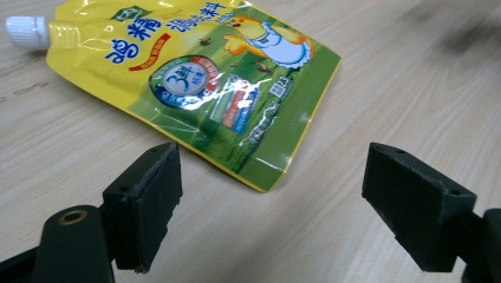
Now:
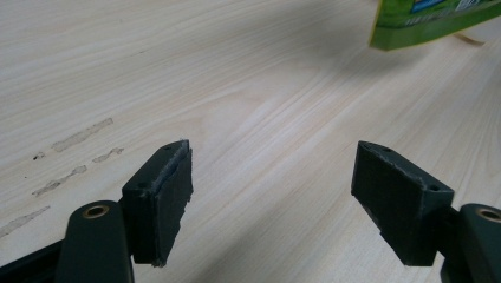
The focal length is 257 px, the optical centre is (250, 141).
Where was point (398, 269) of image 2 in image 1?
[318, 192]
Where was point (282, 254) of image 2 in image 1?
[200, 177]
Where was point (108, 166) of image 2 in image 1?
[32, 100]
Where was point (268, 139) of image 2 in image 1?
hidden
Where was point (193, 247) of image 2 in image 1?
[109, 170]
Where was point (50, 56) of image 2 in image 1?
out of view
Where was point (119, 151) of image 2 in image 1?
[46, 87]
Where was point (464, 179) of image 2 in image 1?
[403, 115]
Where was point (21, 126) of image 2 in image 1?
out of view
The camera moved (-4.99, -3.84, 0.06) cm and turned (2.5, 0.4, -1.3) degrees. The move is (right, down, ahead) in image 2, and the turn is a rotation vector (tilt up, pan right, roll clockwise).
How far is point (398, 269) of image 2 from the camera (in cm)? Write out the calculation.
Match in image 1: (318, 192)
Lens distortion: small
Without the rotation = (318, 192) rotated by (-2.5, -0.4, 1.3) degrees = (315, 205)
Disparity in x = 315 - 398 = -83 px
Pixels from centre = 315 - 250 = 65 px
Depth = (focal length * move right - pixels from centre * move ahead) / disparity = (257 * (-4.99) - 65 * 0.06) / (-83) = (-1282.43 - 3.9) / (-83) = -1286.33 / (-83) = 15.5 cm
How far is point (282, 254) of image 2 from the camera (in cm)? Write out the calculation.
Match in image 1: (200, 177)
Lens distortion: small
Without the rotation = (200, 177) rotated by (-2.5, -0.4, 1.3) degrees = (197, 187)
Disparity in x = 197 - 282 = -85 px
Pixels from centre = 197 - 250 = -53 px
Depth = (focal length * move right - pixels from centre * move ahead) / disparity = (257 * (-4.99) - (-53) * 0.06) / (-85) = (-1282.43 - (-3.18)) / (-85) = -1279.25 / (-85) = 15.1 cm
